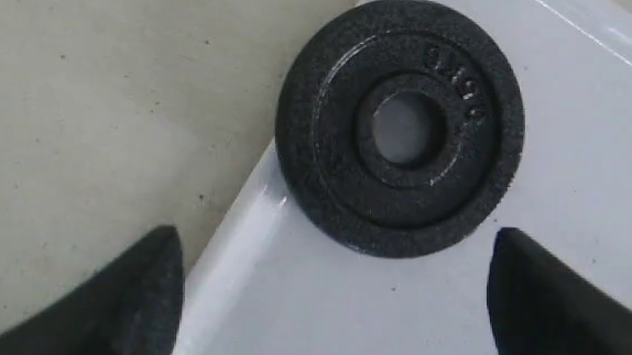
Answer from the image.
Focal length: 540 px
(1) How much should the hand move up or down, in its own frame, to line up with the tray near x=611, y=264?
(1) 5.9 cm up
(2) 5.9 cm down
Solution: (2)
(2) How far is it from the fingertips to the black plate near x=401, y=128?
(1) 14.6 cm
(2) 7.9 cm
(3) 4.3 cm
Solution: (2)
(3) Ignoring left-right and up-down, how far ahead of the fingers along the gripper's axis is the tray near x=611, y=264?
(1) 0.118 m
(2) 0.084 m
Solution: (2)
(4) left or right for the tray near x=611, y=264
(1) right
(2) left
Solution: (1)
